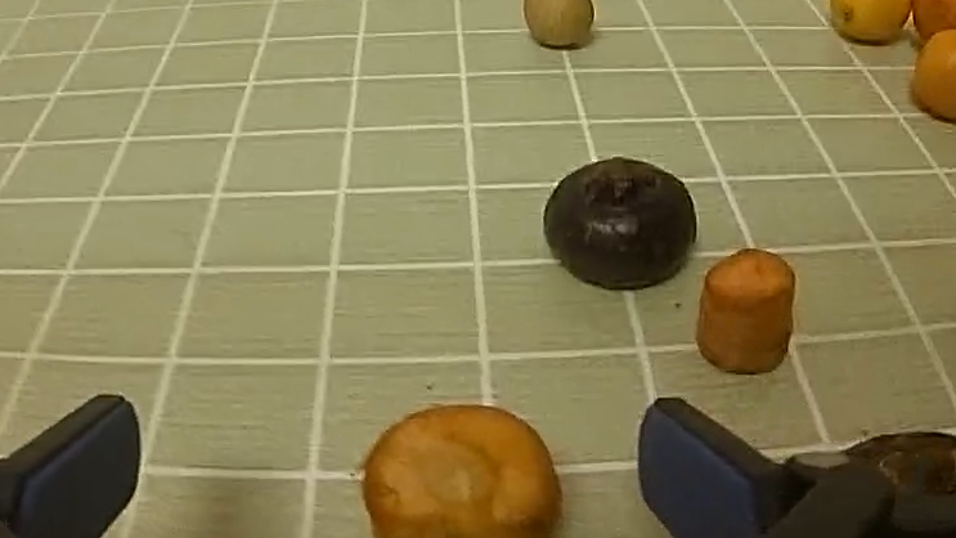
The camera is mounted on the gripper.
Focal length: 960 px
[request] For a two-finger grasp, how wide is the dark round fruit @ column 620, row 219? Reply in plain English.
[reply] 0.039 m, roughly.
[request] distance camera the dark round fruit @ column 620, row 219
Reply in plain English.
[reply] That's 0.230 m.
